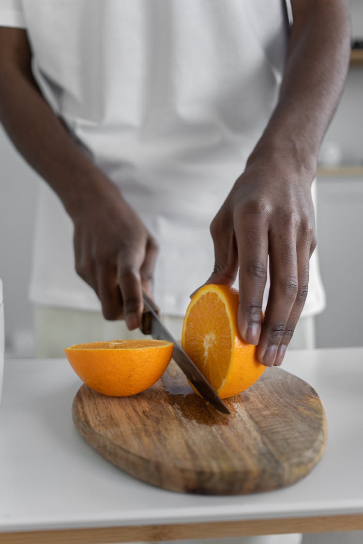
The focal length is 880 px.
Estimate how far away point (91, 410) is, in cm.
61.1
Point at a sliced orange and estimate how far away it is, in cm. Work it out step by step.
Location: (219, 341)
Endpoints: (201, 287), (237, 393)
Size in the image = √((237 − 201)² + (393 − 287)²) = 112 px
True size ≈ 7.9 cm
Depth = focal length × true size / size in the image = 880 × 7.9 / 112 = 62.1 cm
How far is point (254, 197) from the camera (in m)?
0.61
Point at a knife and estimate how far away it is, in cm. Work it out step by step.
Location: (179, 354)
Endpoints: (143, 293), (223, 413)
Size in the image = √((223 − 143)² + (413 − 293)²) = 144 px
True size ≈ 10.9 cm
Depth = focal length × true size / size in the image = 880 × 10.9 / 144 = 66.6 cm
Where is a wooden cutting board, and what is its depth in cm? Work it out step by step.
Location: (207, 435)
Endpoints: (79, 431), (325, 437)
Size in the image = √((325 − 79)² + (437 − 431)²) = 246 px
True size ≈ 15.9 cm
Depth = focal length × true size / size in the image = 880 × 15.9 / 246 = 56.9 cm
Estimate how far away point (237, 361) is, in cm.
60.4
